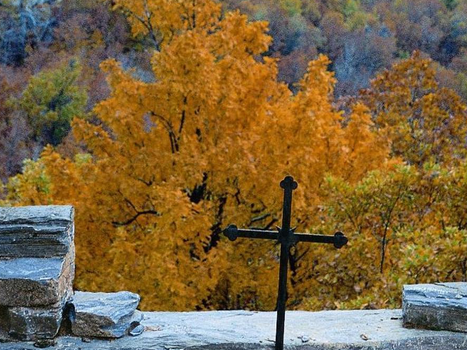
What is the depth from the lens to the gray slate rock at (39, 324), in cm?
366.0
